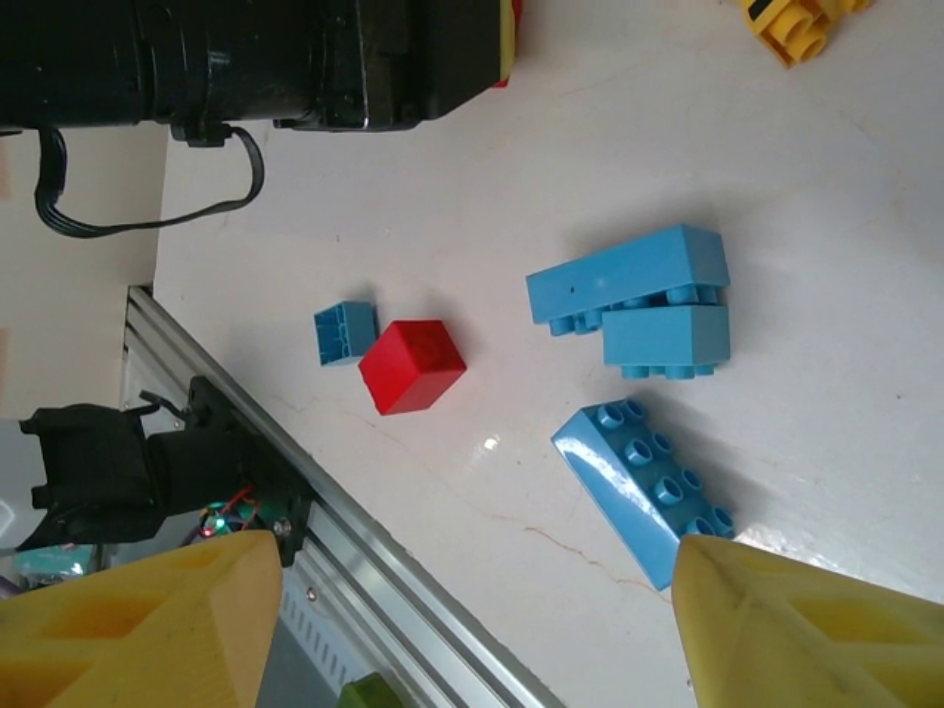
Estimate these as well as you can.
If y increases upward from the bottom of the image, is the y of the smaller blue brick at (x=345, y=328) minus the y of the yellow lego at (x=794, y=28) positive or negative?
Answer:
Negative.
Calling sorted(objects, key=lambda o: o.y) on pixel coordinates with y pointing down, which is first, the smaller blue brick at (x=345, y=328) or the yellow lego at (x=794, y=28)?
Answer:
The yellow lego.
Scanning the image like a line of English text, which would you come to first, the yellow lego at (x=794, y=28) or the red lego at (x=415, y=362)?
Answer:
The red lego.
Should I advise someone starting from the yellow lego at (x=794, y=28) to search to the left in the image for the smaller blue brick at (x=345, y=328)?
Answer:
Yes.
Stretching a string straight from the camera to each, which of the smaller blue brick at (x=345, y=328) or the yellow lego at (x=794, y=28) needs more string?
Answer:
The smaller blue brick.
